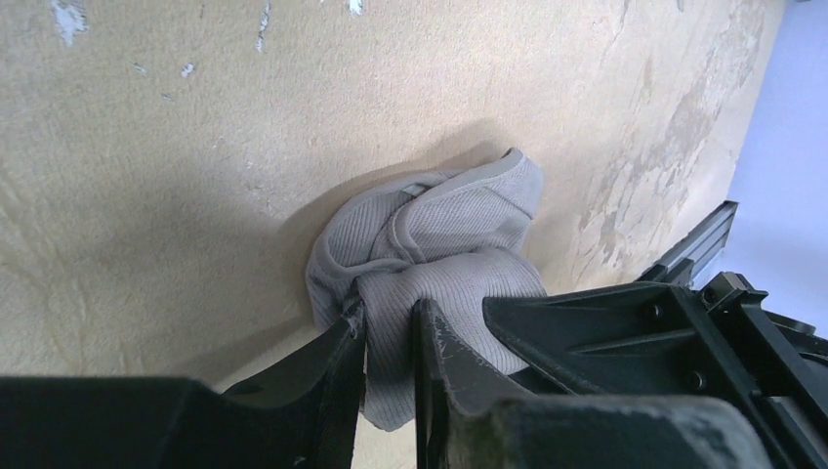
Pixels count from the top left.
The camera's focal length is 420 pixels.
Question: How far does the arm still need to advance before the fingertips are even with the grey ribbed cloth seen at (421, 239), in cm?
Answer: About 2.7 centimetres.

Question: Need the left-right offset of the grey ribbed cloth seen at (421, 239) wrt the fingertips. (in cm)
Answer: 0.8 centimetres to the right.

